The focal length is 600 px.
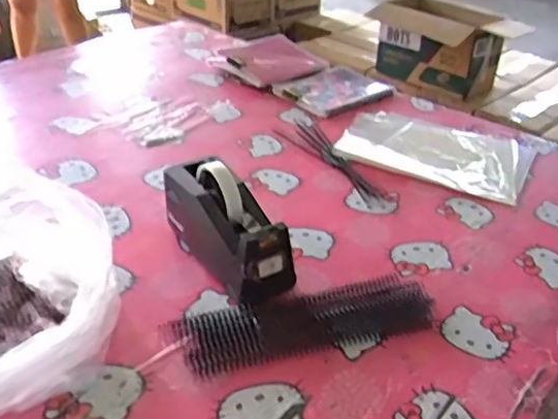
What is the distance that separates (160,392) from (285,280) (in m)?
0.186

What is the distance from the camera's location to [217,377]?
0.613 meters

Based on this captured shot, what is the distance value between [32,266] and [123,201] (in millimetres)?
214

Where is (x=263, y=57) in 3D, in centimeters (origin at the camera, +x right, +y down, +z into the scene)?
(-3.2, -33.3, 131.4)

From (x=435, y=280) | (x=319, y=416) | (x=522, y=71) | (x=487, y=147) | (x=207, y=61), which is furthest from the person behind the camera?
(x=522, y=71)

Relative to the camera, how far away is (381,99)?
120.1 cm

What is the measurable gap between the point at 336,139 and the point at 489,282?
427 millimetres

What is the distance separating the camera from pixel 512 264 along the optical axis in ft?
2.549

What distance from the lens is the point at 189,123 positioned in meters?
1.095

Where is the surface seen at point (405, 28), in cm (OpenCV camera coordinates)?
(49.6, -70.9, 228.9)

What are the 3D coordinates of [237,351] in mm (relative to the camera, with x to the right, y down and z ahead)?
(-43, 150, 637)

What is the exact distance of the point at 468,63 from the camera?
7.291ft

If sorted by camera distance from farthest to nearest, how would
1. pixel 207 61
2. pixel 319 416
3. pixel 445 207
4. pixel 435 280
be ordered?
pixel 207 61 → pixel 445 207 → pixel 435 280 → pixel 319 416

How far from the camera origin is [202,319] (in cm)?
67.1

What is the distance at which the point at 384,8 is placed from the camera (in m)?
2.320

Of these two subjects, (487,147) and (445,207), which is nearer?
(445,207)

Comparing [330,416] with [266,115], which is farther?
[266,115]

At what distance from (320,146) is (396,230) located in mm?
263

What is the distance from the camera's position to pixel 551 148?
1072 millimetres

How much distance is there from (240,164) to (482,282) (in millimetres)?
447

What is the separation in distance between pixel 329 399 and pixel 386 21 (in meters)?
2.021

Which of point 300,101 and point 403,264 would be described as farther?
point 300,101

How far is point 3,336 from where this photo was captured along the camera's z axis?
65.4 centimetres
